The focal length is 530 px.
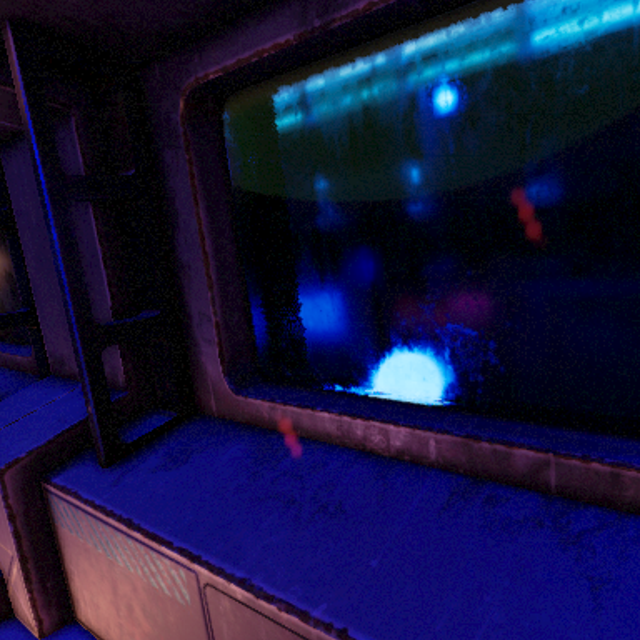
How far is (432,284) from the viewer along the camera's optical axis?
1.63 m

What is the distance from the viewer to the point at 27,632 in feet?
7.82

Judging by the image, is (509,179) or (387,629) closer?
(387,629)

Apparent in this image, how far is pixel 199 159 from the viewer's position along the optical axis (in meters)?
2.12

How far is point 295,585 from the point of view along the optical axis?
1.31 metres

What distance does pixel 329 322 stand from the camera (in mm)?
1983

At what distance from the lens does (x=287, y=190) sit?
6.58 feet

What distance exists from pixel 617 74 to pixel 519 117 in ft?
0.81

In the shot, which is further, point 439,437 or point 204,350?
point 204,350

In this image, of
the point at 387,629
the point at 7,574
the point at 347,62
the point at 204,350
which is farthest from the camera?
the point at 7,574

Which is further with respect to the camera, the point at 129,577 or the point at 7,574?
the point at 7,574

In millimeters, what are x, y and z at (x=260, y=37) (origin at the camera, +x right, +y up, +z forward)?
(-165, 856, 1701)

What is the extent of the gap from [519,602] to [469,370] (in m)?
0.70

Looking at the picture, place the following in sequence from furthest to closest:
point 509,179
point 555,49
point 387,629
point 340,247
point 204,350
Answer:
point 204,350 > point 340,247 > point 509,179 > point 555,49 > point 387,629

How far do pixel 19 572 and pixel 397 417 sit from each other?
174 cm

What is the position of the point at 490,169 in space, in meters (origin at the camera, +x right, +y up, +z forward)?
(0.47, 0.41, 1.43)

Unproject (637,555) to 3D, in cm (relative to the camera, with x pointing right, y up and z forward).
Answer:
(68, -51, 104)

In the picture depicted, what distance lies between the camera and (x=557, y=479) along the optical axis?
126cm

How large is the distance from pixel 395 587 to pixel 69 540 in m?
1.57

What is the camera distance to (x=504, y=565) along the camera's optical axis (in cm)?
114

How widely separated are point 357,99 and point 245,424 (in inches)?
50.0

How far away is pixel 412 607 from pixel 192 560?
2.26ft

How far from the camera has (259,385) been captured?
2.23 metres
